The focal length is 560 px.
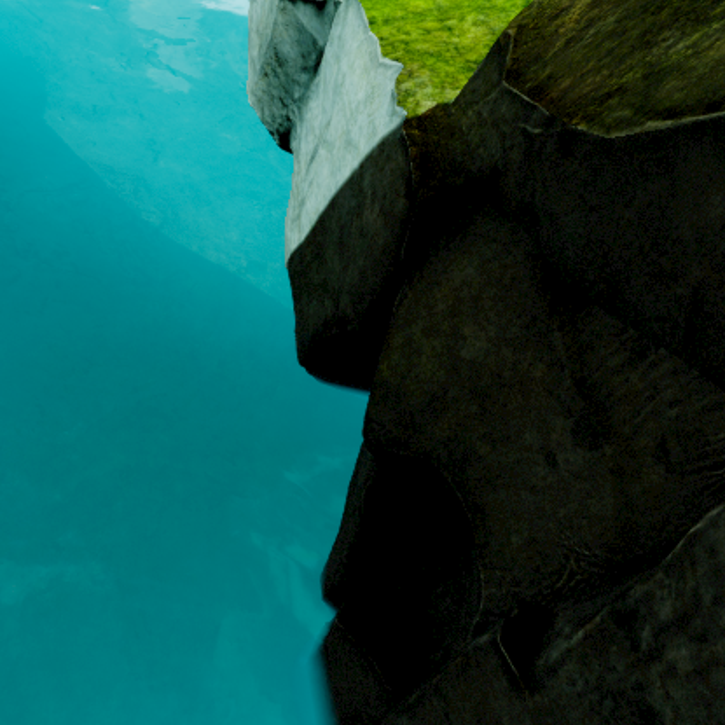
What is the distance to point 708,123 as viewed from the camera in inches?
61.9

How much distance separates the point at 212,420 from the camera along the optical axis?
15.6 ft

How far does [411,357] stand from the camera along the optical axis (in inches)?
100

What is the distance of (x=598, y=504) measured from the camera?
179 centimetres

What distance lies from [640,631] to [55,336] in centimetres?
476

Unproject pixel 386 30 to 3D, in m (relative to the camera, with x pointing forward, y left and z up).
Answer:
(3.18, -0.11, 1.83)

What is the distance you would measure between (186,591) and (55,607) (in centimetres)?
87

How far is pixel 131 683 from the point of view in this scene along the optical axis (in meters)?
3.35

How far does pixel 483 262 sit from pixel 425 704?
1734 millimetres

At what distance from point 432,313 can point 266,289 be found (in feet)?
12.3

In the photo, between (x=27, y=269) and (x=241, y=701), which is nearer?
(x=241, y=701)

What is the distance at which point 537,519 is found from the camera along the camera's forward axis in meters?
1.92

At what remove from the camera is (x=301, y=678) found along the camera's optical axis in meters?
3.54

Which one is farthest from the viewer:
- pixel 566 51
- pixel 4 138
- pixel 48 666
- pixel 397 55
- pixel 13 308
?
pixel 4 138

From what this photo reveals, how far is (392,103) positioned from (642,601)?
2383 mm

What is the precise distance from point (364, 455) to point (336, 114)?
2.16 meters

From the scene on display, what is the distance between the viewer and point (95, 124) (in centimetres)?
684

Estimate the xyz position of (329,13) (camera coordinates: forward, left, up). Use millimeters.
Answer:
(3668, 240, 2261)

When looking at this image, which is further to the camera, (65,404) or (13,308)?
(13,308)

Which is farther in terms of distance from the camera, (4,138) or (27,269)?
(4,138)

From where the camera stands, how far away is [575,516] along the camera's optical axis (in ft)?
5.99

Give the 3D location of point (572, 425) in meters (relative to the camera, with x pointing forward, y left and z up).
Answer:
(1.92, -0.66, -0.21)

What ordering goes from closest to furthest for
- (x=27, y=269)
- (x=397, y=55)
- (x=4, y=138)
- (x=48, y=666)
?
(x=397, y=55) → (x=48, y=666) → (x=27, y=269) → (x=4, y=138)
